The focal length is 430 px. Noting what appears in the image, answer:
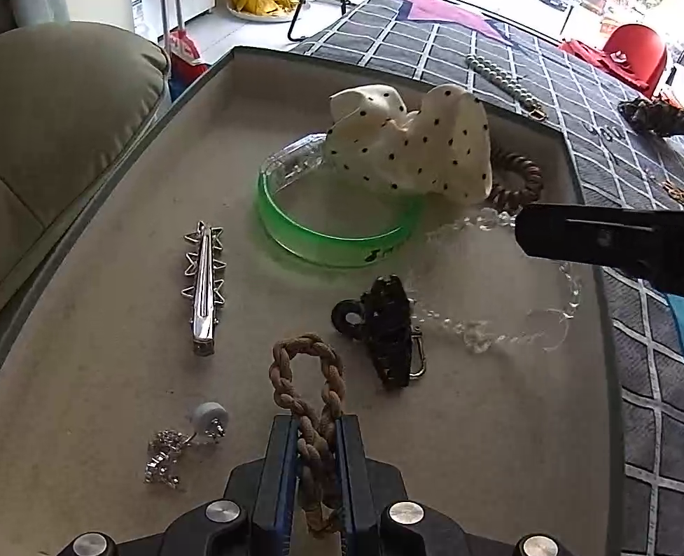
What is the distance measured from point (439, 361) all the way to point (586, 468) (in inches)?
2.91

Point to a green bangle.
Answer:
(334, 232)

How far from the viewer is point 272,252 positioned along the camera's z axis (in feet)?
0.596

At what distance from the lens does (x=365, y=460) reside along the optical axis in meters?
0.099

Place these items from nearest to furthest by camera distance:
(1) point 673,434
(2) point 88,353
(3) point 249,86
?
(2) point 88,353, (1) point 673,434, (3) point 249,86

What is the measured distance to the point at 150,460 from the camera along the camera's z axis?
4.86 inches

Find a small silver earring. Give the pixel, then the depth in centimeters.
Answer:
(176,444), 12.9 centimeters

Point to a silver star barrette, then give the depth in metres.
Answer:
[205, 288], 0.157 metres

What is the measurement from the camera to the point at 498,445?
0.482 ft

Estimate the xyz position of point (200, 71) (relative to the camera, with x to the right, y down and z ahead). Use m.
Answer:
(-0.383, -0.585, 1.067)

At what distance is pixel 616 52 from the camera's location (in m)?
1.418

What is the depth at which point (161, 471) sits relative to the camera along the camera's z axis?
12.2 centimetres

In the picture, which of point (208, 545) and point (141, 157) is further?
point (141, 157)

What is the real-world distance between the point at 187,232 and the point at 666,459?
25.3cm

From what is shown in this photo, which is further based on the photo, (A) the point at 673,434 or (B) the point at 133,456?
(A) the point at 673,434

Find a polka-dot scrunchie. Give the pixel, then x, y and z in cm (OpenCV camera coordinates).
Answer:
[419,148], at (3.4, -5.7, 18.1)

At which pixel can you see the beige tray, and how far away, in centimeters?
(89, 330), 14.4 centimeters

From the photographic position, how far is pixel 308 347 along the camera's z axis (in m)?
0.140

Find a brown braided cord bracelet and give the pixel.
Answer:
(308, 379)

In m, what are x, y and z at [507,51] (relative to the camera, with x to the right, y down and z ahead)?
(0.186, -0.256, 0.412)

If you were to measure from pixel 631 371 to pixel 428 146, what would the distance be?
0.150 meters

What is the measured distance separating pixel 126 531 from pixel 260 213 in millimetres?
136

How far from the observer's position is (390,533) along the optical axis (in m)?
0.074
